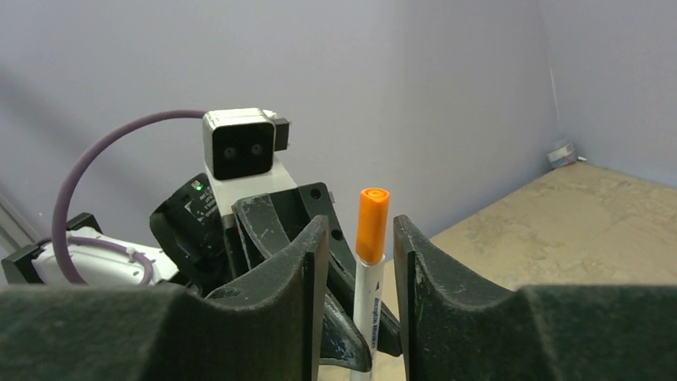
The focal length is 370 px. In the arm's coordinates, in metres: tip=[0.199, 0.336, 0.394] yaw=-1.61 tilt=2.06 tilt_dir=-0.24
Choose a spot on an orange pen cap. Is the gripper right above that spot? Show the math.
Orange pen cap: at (371, 225)
Spot straight below the gripper: (361, 222)
Offset right in the picture ≈ 0.004 m
Offset up in the picture ≈ -0.003 m
Picture right, in the arm's axes = (cos(yaw), sin(yaw)) = (cos(-1.61), sin(-1.61)) = (-0.039, -0.999)
Picture up, in the arm's axes = (-sin(yaw), cos(yaw)) = (0.999, -0.039)
Move = offset right × picture right + offset up × picture up = 0.004 × (-0.039, -0.999) + (-0.003) × (0.999, -0.039) = (-0.003, -0.004) m
Goal = tip + move = (0.199, 0.336) + (-0.003, -0.004) = (0.196, 0.332) m
Distance to move = √((-0.003)² + (-0.004)²) = 0.005 m
Lined up (within 0.02 m)? 0.005 < 0.02, so yes
